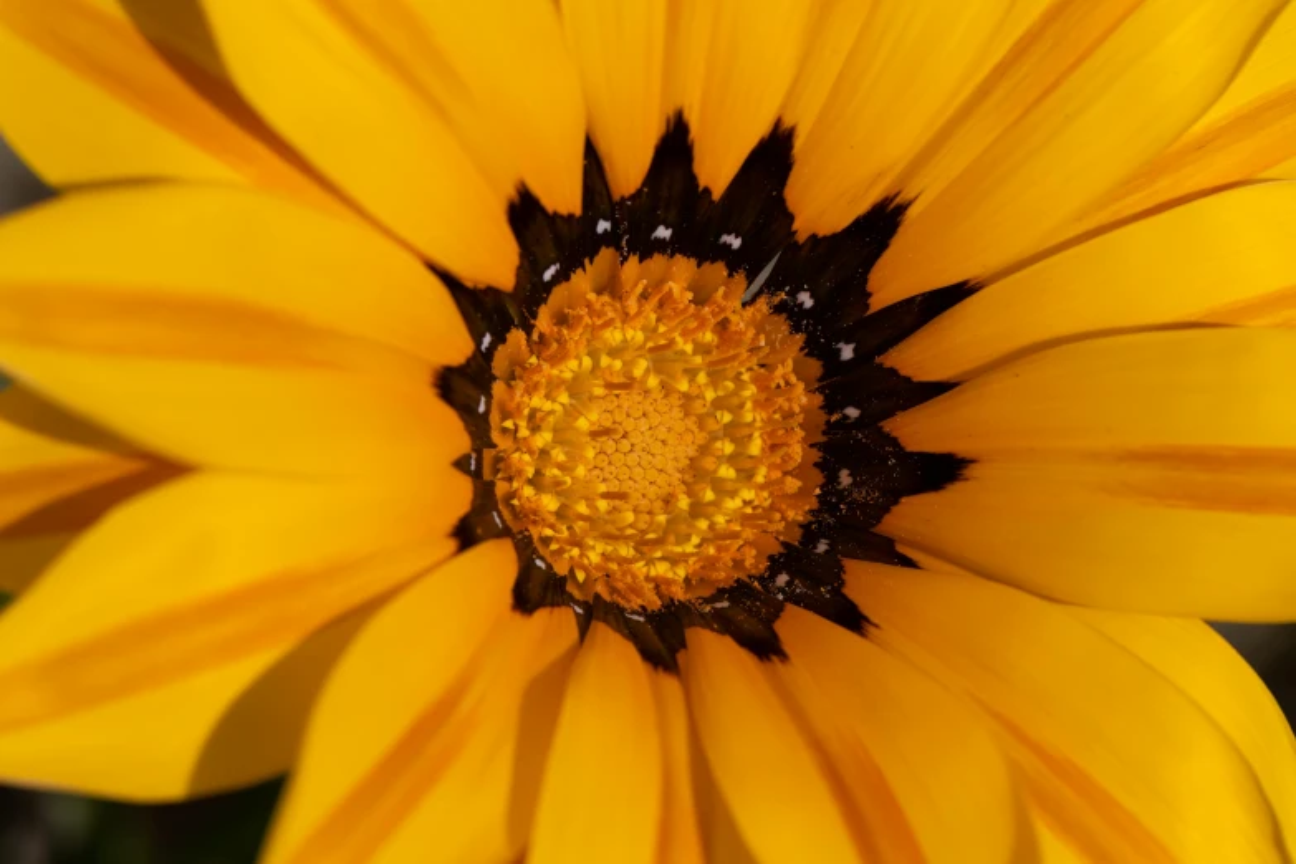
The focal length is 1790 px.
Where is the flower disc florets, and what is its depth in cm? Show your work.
Pixel: (652, 431)
Endpoints: (643, 262), (662, 600)
Size in pixels = sqrt((662 - 643)^2 + (600 - 262)^2) = 339 px
True size ≈ 2.1 cm
Depth = focal length * true size / size in pixels = 1790 * 2.1 / 339 = 11.1 cm
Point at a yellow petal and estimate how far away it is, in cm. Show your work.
Pixel: (1078, 720)
Endpoints: (849, 561), (1283, 859)
Size in pixels = sqrt((1283 - 849)^2 + (859 - 561)^2) = 526 px
True size ≈ 2.6 cm
Depth = focal length * true size / size in pixels = 1790 * 2.6 / 526 = 8.8 cm
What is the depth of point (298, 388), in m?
0.077
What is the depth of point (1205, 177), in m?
0.095
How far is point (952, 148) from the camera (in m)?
0.097
